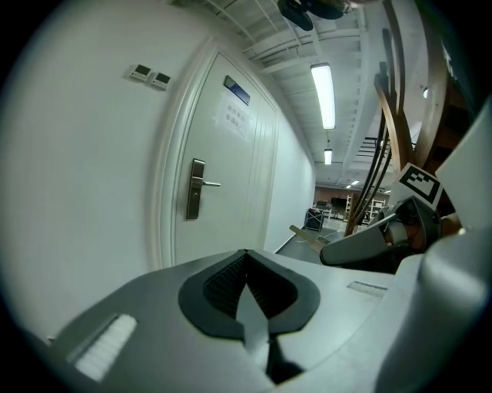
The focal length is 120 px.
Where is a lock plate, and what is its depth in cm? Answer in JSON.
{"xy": [194, 199], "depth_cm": 59.5}
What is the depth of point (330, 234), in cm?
298.4
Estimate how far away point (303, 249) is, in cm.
201.4
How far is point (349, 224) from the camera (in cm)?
201.8
